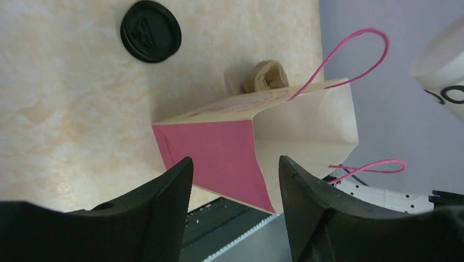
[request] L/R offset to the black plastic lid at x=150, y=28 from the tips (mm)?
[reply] Roughly 140 mm to the left.
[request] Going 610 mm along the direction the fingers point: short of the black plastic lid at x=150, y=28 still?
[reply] No
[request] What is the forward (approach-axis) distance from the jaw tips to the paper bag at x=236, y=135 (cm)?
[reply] Looks like 7.5 cm.
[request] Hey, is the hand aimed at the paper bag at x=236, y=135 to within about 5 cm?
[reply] No
